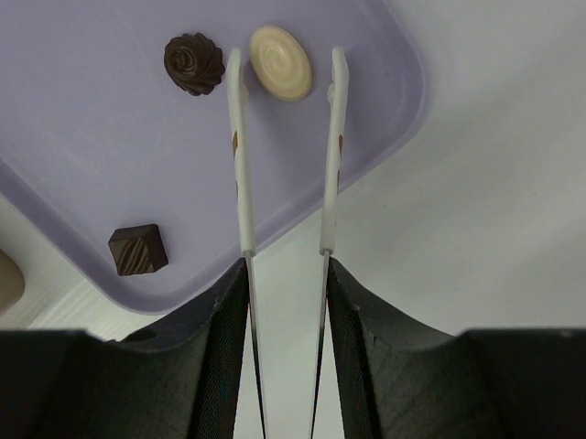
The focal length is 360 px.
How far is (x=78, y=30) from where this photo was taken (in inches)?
7.16

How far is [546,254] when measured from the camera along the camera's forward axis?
21.3cm

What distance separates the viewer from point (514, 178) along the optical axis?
19.9 cm

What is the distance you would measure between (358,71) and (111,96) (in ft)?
0.43

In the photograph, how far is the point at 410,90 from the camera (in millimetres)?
185

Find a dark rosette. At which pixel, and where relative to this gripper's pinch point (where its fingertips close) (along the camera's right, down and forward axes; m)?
(194, 63), offset (-0.045, -0.096, 0.022)

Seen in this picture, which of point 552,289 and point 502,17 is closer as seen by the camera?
point 502,17

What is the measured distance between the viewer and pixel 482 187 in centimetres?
20.2

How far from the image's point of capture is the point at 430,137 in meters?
0.19

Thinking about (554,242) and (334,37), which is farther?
(554,242)

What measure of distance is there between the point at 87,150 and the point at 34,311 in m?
0.12

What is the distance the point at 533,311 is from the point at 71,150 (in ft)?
0.97

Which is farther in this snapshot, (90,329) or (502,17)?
(90,329)

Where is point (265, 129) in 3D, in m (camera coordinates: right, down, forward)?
(-0.014, -0.049, 0.194)

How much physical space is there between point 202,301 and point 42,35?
176 millimetres

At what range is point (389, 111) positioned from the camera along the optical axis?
189mm

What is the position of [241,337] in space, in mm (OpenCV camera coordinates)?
(-17, 40, 122)

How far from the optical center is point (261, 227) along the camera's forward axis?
0.21 meters
